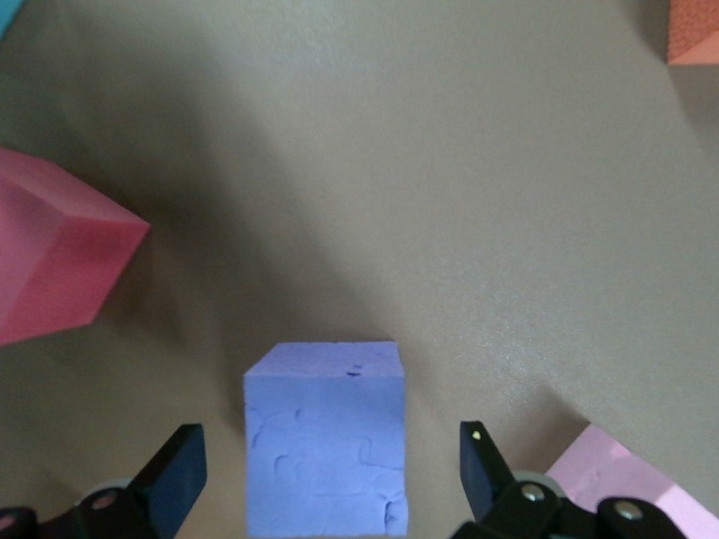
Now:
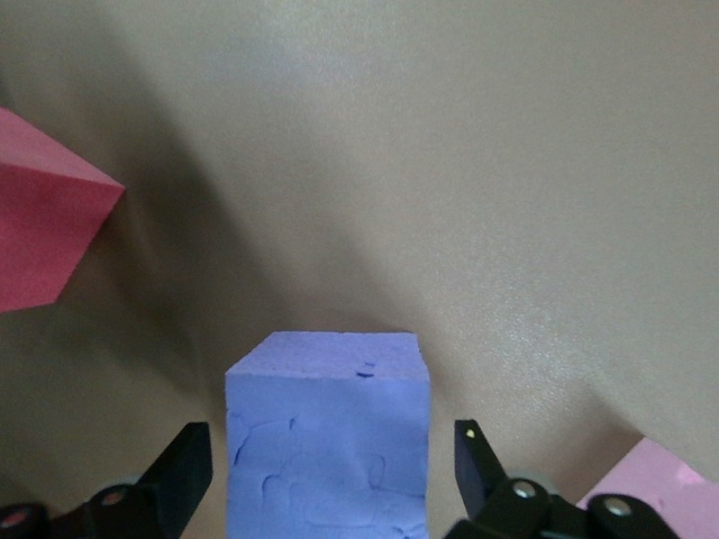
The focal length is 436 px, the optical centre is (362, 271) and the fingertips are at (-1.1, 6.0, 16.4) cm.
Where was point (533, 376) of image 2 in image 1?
[496, 375]
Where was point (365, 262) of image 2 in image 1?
[353, 282]
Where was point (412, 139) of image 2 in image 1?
[390, 180]
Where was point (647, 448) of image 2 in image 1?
[591, 432]
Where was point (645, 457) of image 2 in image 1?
[589, 439]
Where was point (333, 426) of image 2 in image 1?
[330, 416]
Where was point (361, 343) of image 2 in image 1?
[351, 350]
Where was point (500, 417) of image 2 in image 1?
[470, 410]
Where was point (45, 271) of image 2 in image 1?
[85, 297]
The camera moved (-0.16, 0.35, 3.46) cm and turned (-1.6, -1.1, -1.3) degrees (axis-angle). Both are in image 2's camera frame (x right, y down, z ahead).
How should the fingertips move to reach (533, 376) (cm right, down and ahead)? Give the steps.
In image 1: (496, 375)
Lens distortion: small
Corrected for the turn = (496, 375) rotated by (1.6, 1.1, 1.3) degrees = (502, 366)
Parallax in x = 502 − 533 = -31 px
Pixels from centre = 502 − 362 = 140 px
Depth = (focal length × move right − pixels from centre × move ahead) ÷ parallax = (436 × (-0.16) − 140 × 3.46) ÷ (-31) = (-69.76 − 484.4) ÷ (-31) = -554.16 ÷ (-31) = 17.9 cm
Right of the camera = (x − centre x) × depth ÷ focal length = (533 − 362) × 17.9 ÷ 436 = 7.0 cm
Down from the camera = (y − centre y) × depth ÷ focal length = (376 − 271) × 17.9 ÷ 436 = 4.3 cm
Offset = (right, down, depth) − fingertips = (7.0, 4.3, 17.9) − (-1.1, 6.0, 16.4) = (8.1, -1.7, 1.5) cm
Would closing now pinch that exact spot? no
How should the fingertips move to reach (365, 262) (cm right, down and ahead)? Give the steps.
In image 1: (353, 282)
Lens distortion: small
Corrected for the turn = (353, 282) rotated by (1.6, 1.1, 1.3) degrees = (361, 270)
Parallax in y = 270 − 262 = 8 px, too small to triangulate
Estimated depth ≈ 17.8 cm
Right of the camera = (x − centre x) × depth ÷ focal length = (365 − 362) × 17.8 ÷ 436 = 0.1 cm
Down from the camera = (y − centre y) × depth ÷ focal length = (262 − 271) × 17.8 ÷ 436 = -0.4 cm
Offset = (right, down, depth) − fingertips = (0.1, -0.4, 17.8) − (-1.1, 6.0, 16.4) = (1.2, -6.4, 1.4) cm
Would closing now pinch that exact spot? no
